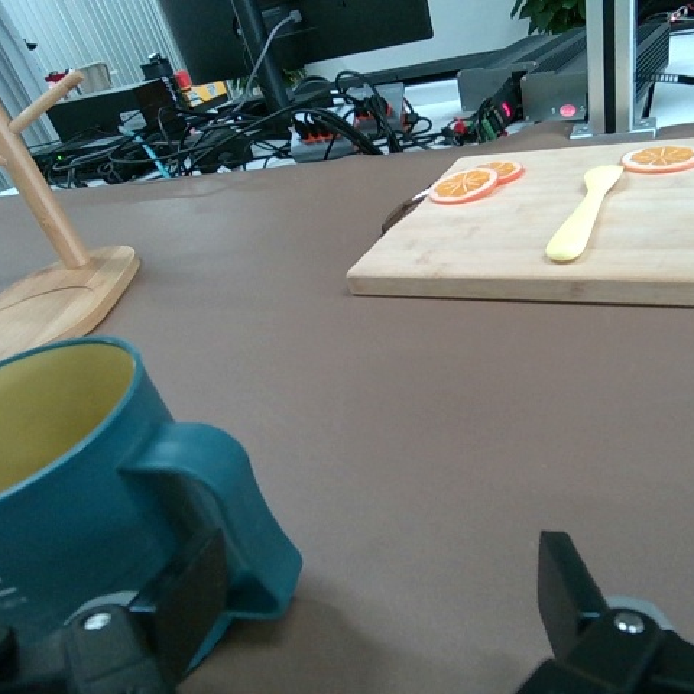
- Suppose this photo were printed on window glass so it reads correctly from indoors. Seen from outdoors, is the dark teal cup to the right or left of the handle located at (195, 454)? Answer in JSON.
- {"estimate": "right"}
- If the picture were rotated 270 degrees clockwise, would the dark teal cup appear above or below the handle? Answer in JSON.
- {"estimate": "below"}
